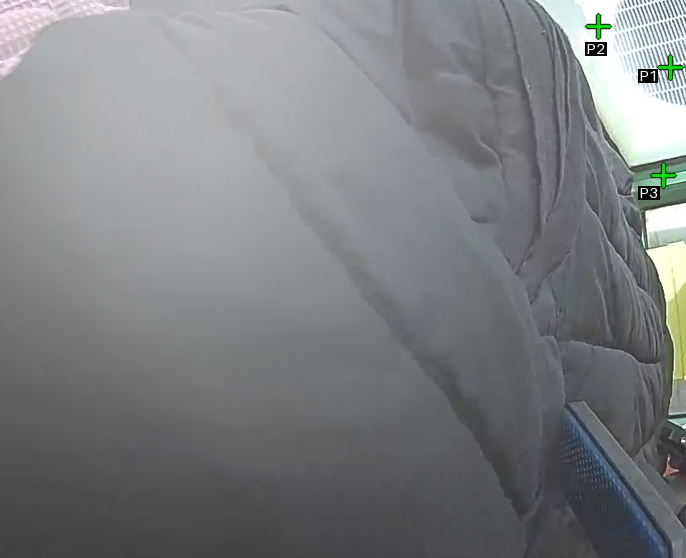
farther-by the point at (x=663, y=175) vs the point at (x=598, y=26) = 13.2 inches.
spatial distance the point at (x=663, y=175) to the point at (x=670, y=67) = 13.6 inches.
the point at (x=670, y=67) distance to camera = 20.1 inches.
